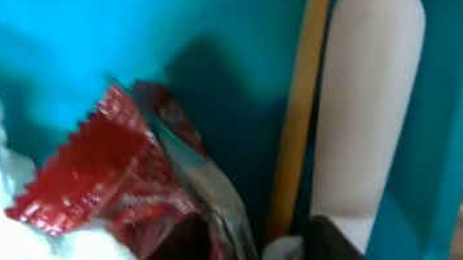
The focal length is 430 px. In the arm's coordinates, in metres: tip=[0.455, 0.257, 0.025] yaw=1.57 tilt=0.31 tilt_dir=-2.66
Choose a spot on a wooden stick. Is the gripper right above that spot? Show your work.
Wooden stick: pixel (301, 100)
Where the gripper would land: (253, 237)
Gap right in the picture ≈ 0.009 m
Gap up in the picture ≈ 0.028 m
Picture right, in the arm's axes = (cos(yaw), sin(yaw)) = (cos(1.57), sin(1.57)) = (0.001, 1.000)
Picture up, in the arm's axes = (-sin(yaw), cos(yaw)) = (-1.000, 0.001)
Move = gap right × picture right + gap up × picture up = 0.009 × (0.001, 1.000) + 0.028 × (-1.000, 0.001) = (-0.028, 0.009) m
Goal = tip + move = (0.455, 0.257) + (-0.028, 0.009) = (0.427, 0.266) m
Distance to move = √((-0.028)² + 0.009²) = 0.029 m
Lined up (within 0.02 m)? 0.029 ≥ 0.02, so no
